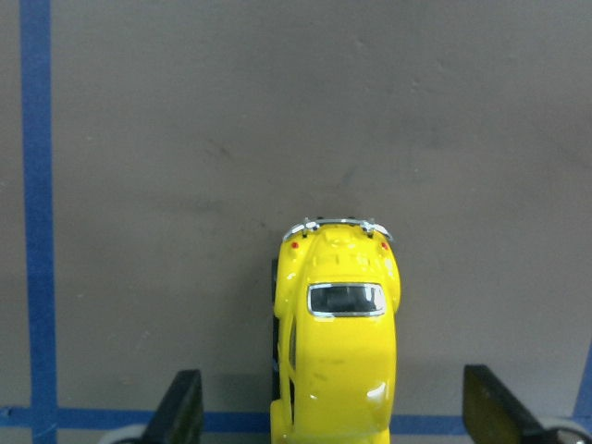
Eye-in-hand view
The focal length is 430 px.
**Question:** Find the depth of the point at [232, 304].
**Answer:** 17.4 centimeters

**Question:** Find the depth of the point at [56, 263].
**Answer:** 16.5 centimeters

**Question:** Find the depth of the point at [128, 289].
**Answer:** 16.9 centimeters

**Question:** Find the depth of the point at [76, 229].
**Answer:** 16.3 centimeters

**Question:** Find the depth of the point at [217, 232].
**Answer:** 16.8 centimeters

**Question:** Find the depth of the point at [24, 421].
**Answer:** 17.6 centimeters

